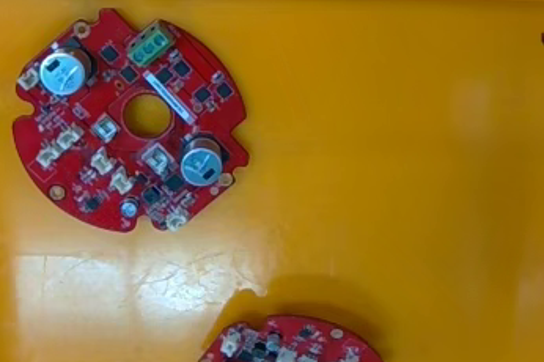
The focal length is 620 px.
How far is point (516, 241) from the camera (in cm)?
29.0
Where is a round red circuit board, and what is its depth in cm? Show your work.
Pixel: (87, 155)
Opposite edges: (49, 44), (208, 203)
Size in the image = sqrt((208 - 49)^2 + (203 - 44)^2) = 225 px
Actual size: about 9.1 cm
Depth = focal length * actual size / size in the image = 620 * 9.1 / 225 = 25.1 cm
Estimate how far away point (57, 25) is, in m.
0.245
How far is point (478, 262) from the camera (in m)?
0.294
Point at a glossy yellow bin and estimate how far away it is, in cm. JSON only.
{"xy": [445, 115], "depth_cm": 26.5}
